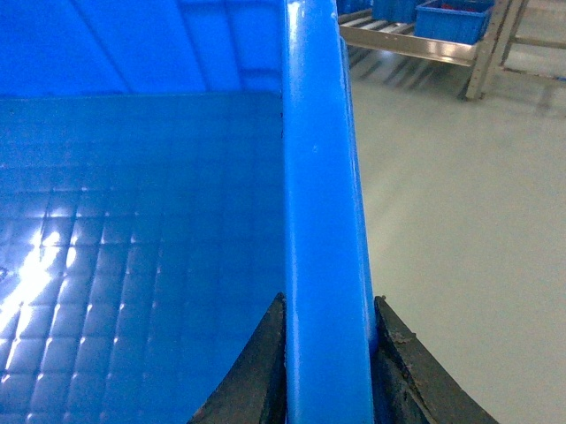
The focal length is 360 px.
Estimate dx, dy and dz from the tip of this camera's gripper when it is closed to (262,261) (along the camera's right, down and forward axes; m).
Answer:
(-0.027, 0.005, 0.132)

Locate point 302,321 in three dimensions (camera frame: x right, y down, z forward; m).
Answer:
(0.003, 0.021, 0.071)

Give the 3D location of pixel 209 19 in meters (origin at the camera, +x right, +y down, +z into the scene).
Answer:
(-0.050, -0.124, 0.218)

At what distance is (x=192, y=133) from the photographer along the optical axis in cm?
27.0

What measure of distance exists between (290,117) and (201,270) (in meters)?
0.17

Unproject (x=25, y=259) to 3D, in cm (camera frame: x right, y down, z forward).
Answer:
(-18.2, 2.8, 24.1)

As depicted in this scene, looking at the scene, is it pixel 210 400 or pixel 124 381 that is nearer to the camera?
pixel 210 400

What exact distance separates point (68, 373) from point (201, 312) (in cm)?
8.6

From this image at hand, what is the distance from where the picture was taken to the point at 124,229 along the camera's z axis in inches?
9.73

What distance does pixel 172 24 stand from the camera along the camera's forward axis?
221 mm

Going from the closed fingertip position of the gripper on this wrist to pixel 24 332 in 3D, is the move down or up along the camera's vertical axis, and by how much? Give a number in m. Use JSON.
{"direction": "down", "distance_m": 0.049}

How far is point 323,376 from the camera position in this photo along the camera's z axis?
6.7cm

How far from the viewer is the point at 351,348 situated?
0.07 m

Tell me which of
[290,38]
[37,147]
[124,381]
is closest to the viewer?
[290,38]

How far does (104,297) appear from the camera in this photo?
0.750ft

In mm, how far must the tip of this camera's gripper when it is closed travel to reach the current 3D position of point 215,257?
146

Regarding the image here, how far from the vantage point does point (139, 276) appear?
0.23 m

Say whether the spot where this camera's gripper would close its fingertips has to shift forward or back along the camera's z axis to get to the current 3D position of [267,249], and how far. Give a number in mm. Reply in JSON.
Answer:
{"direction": "forward", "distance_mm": 135}

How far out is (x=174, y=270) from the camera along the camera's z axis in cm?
23.3

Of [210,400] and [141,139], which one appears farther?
[141,139]

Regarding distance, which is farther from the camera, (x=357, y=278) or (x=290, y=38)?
(x=290, y=38)

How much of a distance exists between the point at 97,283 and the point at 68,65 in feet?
0.54

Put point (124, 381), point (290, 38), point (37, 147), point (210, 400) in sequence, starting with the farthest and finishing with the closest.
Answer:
point (37, 147), point (124, 381), point (290, 38), point (210, 400)

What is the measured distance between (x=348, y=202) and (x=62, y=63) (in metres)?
0.28

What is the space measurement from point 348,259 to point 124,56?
25.0 centimetres

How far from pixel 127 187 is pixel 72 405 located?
14.5 cm

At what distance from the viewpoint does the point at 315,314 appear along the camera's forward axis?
72mm
